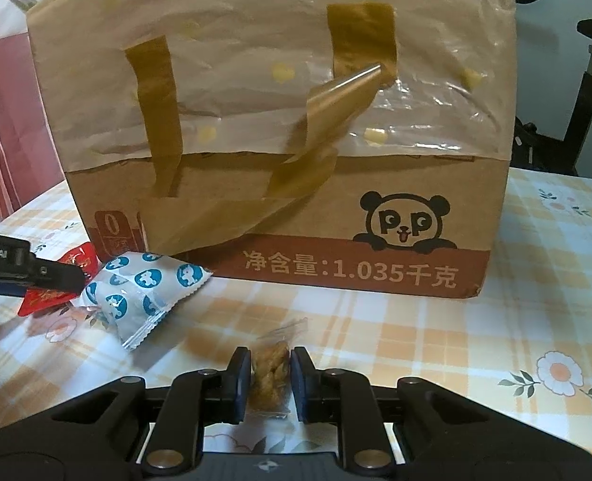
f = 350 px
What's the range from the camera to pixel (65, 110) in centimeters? 19.2 centimetres
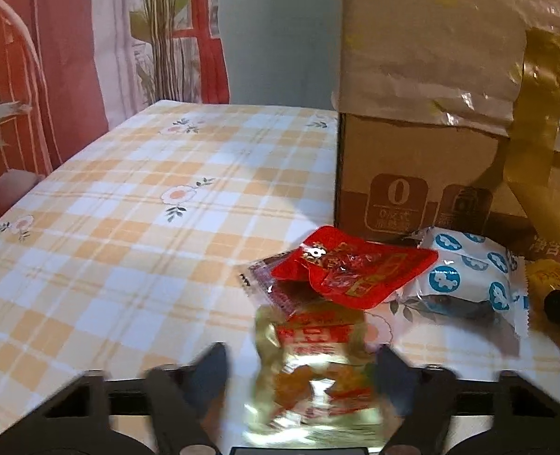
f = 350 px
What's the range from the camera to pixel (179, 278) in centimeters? 20.8 centimetres
